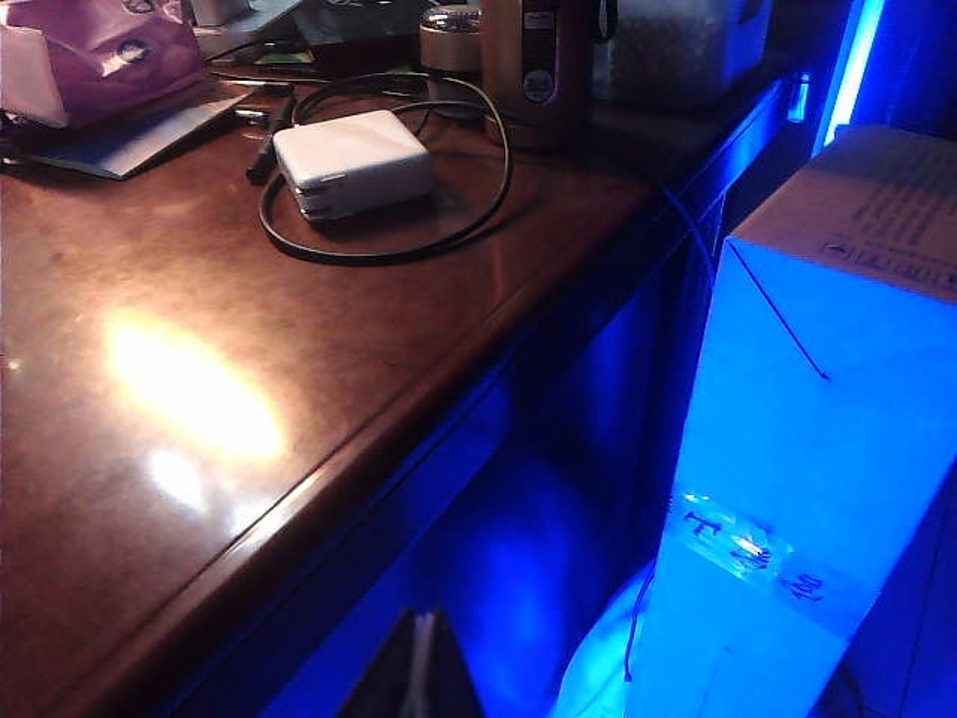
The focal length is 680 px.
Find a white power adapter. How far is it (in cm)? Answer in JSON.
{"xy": [347, 165], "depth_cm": 38.7}
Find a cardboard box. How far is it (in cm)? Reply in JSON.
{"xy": [818, 445], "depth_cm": 32.2}
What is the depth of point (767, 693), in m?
0.443
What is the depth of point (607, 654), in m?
0.910
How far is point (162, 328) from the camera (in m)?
0.320
